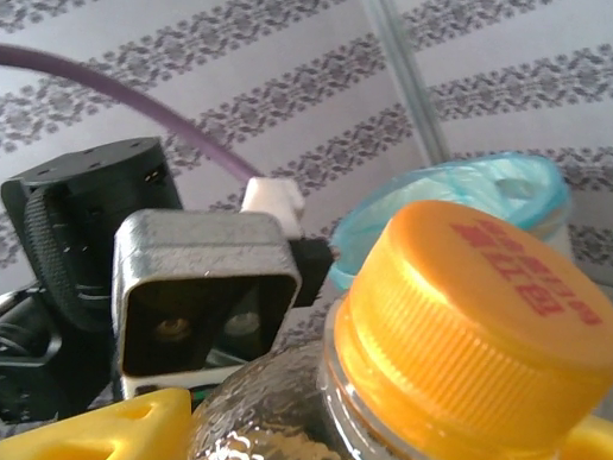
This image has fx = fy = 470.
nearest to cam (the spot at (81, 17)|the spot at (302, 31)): spot at (81, 17)
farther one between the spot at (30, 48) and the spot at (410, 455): spot at (30, 48)
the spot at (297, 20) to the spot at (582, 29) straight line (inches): 17
